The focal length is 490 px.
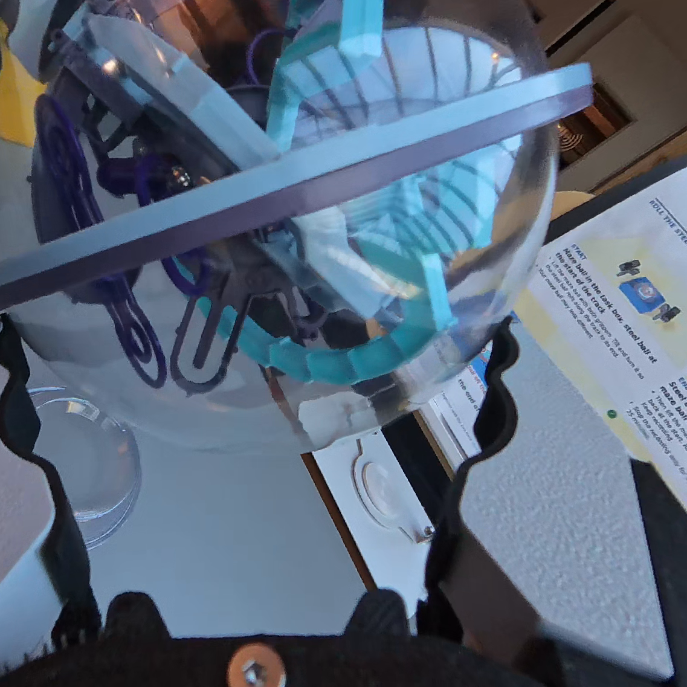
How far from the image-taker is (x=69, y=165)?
0.08 m

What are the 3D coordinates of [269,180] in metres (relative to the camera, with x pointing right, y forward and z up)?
(-0.011, 0.069, 0.024)

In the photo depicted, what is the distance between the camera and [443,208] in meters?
0.09

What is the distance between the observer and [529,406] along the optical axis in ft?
0.32

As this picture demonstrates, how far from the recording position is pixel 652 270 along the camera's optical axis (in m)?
0.45

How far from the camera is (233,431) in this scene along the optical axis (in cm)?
10.3

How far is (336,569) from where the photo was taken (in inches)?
17.69

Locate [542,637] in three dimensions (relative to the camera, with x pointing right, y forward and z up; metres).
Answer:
(0.023, 0.063, -0.035)

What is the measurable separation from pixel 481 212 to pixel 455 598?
0.06 m

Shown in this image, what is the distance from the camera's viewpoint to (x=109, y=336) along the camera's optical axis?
0.09 m

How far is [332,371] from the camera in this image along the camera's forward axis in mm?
94

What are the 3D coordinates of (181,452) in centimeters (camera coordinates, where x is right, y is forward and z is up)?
(-13.3, 37.5, -8.7)

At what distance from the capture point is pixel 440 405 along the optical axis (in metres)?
0.45
